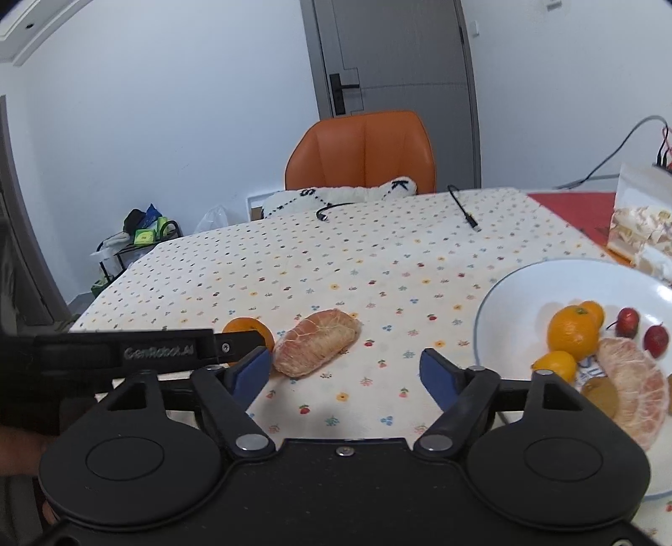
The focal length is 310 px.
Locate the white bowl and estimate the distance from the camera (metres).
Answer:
(524, 289), 0.206 metres

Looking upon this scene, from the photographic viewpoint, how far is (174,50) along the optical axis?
1248 mm

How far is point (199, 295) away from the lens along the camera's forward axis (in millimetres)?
342

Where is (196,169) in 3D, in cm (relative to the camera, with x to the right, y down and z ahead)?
(-87.9, -63.3, 162.3)

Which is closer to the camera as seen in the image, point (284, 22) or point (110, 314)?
point (110, 314)

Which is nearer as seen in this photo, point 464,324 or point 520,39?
point 464,324

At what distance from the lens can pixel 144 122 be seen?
144.3 cm

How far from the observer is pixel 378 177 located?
915mm

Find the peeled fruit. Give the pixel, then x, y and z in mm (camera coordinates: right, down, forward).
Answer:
[317, 342], at (-20, 46, 216)

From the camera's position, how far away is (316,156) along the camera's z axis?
93.9cm

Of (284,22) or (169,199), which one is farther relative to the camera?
(169,199)

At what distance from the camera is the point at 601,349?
0.507ft

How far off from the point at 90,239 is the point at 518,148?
2793 mm

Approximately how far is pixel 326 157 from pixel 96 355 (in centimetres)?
94.4

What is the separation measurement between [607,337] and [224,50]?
75.48 inches

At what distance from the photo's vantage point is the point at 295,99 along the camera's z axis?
1.475 meters

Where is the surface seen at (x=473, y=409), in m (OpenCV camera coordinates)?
(0.031, 0.032, 0.067)

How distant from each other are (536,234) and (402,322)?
0.235 metres

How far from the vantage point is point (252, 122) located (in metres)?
1.521
